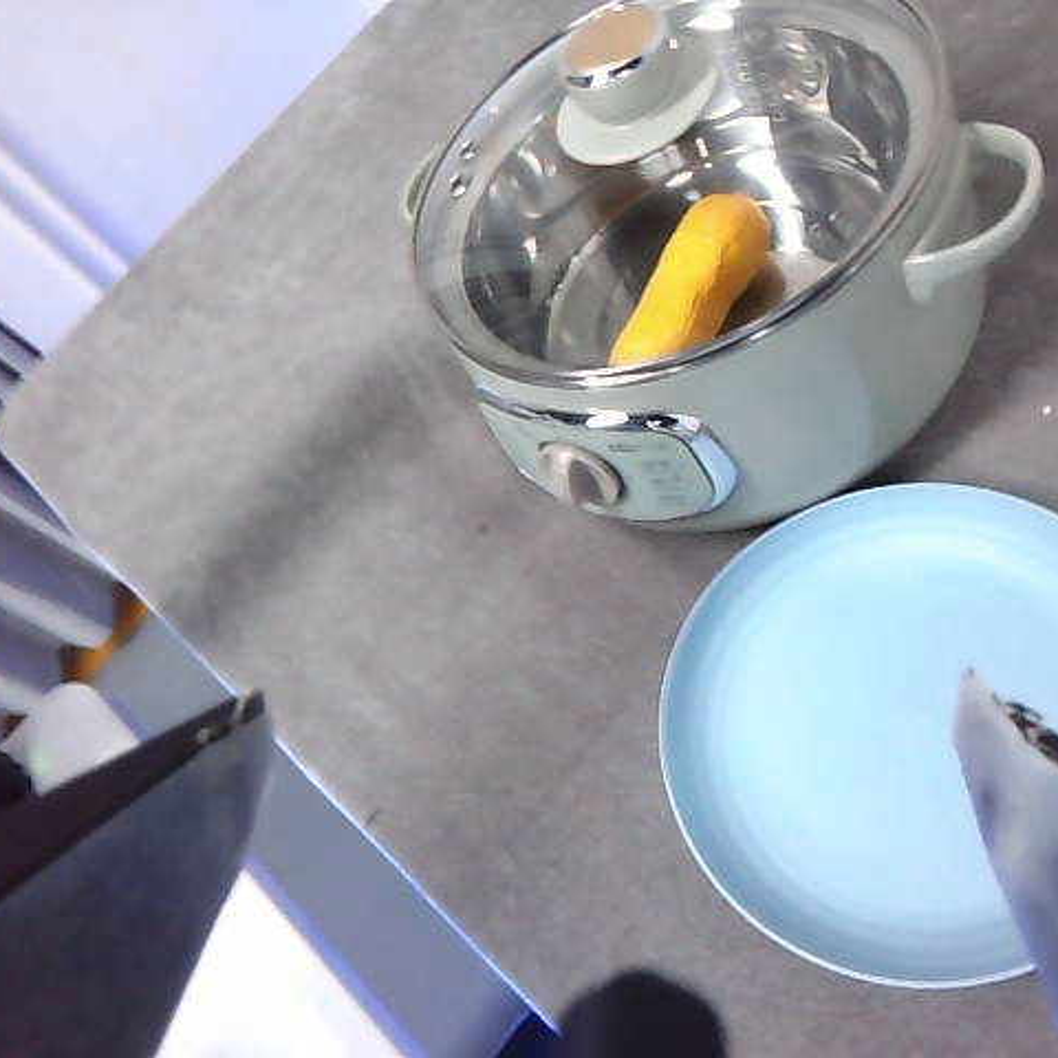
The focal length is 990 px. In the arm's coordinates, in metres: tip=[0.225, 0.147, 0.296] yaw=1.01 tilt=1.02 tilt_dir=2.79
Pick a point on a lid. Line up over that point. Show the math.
Lid: at (805, 109)
Where the gripper would land: (876, 1038)
Offset right in the picture ≈ 0.033 m, ignoring height (the point only appears left of the landing spot because of the viewpoint)
Offset up in the picture ≈ 0.384 m
Picture right, in the arm's axes = (cos(yaw), sin(yaw)) = (cos(1.01), sin(1.01)) = (0.532, 0.847)
Picture up, in the arm's axes = (-sin(yaw), cos(yaw)) = (-0.847, 0.532)
Move = offset right × picture right + offset up × picture up = 0.033 × (0.532, 0.847) + 0.384 × (-0.847, 0.532) = (-0.308, 0.232) m
Target = tip + move = (0.225, 0.147) + (-0.308, 0.232) = (-0.083, 0.379) m
Length of the move = √((-0.308)² + 0.232²) = 0.386 m
Lined up before moving (within 0.02 m)? 0.386 ≥ 0.02, so no
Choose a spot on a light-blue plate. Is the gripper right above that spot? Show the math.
Light-blue plate: at (818, 799)
Where the gripper would land: (876, 1038)
Offset right in the picture ≈ -0.010 m
Offset up in the picture ≈ 0.085 m
Picture right, in the arm's axes = (cos(yaw), sin(yaw)) = (cos(1.01), sin(1.01)) = (0.532, 0.847)
Picture up, in the arm's axes = (-sin(yaw), cos(yaw)) = (-0.847, 0.532)
Move = offset right × picture right + offset up × picture up = -0.010 × (0.532, 0.847) + 0.085 × (-0.847, 0.532) = (-0.077, 0.037) m
Target = tip + move = (0.225, 0.147) + (-0.077, 0.037) = (0.148, 0.184) m
Length of the move = √((-0.077)² + 0.037²) = 0.085 m
Lined up (within 0.02 m)? 0.085 ≥ 0.02, so no
